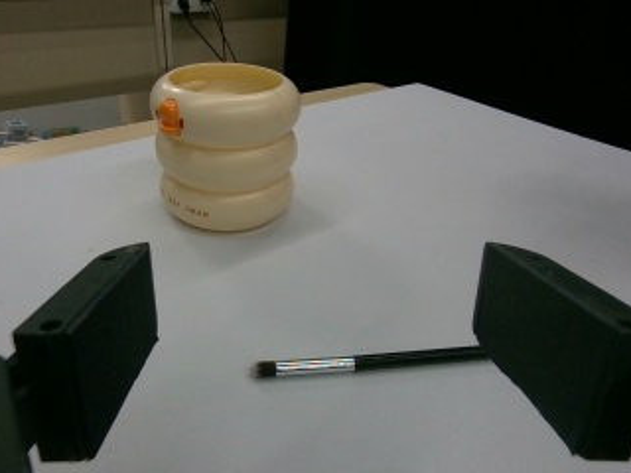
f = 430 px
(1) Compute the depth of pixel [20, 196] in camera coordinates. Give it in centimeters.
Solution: 31.6 cm.
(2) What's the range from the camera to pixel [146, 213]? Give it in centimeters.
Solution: 31.6 cm.
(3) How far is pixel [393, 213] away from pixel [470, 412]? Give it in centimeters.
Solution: 17.9 cm.
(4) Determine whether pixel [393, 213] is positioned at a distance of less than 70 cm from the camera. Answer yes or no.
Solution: Yes.
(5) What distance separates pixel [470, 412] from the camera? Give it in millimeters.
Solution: 209 mm.
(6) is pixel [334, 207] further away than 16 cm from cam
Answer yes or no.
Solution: Yes.
